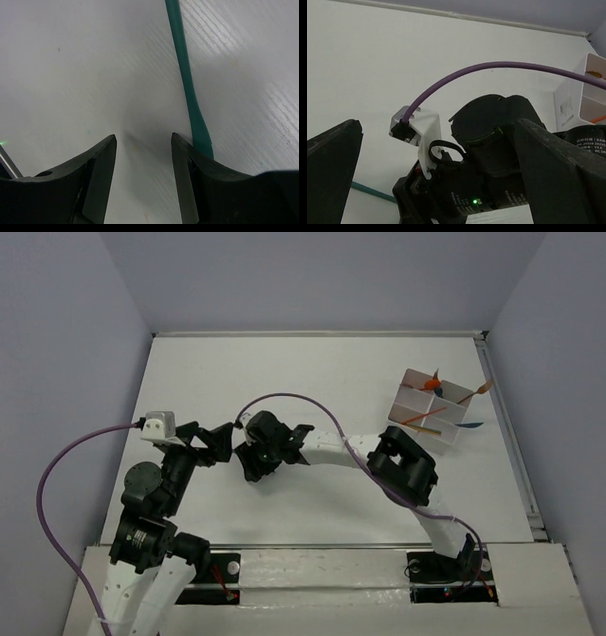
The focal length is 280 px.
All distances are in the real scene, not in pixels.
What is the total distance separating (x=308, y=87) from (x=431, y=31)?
12.80 inches

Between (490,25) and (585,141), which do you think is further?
(490,25)

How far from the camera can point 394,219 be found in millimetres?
400

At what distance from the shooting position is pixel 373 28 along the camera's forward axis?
0.619m

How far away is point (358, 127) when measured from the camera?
0.491 ft

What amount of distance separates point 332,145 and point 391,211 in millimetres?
321

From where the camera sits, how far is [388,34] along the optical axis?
62.4 centimetres

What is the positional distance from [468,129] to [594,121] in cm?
44.9

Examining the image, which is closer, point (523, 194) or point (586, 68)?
point (523, 194)

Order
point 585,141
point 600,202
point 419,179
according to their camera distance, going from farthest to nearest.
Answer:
point 419,179 > point 585,141 > point 600,202

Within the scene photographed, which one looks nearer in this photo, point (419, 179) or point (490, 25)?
point (419, 179)

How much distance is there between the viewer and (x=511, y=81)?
0.676m

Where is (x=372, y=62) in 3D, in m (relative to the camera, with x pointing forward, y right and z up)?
(0.557, -0.171, 0.100)

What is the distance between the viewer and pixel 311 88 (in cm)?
47.4

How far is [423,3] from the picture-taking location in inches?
29.34

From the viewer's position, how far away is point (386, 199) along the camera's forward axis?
410 millimetres

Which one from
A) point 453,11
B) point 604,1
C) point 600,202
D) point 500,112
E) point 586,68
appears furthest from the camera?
point 604,1

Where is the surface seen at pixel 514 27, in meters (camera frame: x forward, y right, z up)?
(0.837, 0.174, 0.256)

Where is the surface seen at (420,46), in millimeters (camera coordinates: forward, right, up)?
(637, -84, 152)

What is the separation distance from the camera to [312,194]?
0.097 meters

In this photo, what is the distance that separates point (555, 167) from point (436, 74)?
20.30 inches

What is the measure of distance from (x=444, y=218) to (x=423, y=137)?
9.0cm

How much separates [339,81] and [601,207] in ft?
1.652
